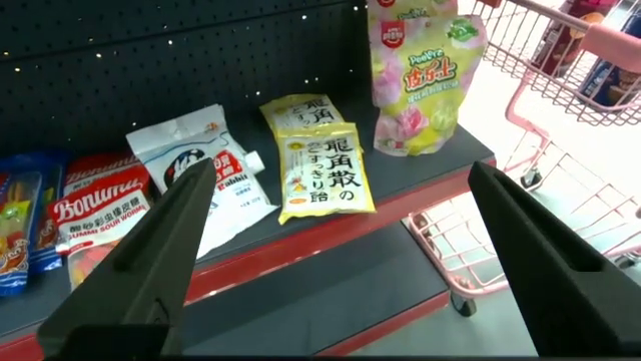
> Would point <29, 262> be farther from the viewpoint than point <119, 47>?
no
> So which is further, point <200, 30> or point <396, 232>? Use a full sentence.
When point <200, 30> and point <396, 232> are compared by camera distance, the farther is point <396, 232>.
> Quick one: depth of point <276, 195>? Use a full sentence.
Point <276, 195> has a depth from the camera of 47.8 centimeters.
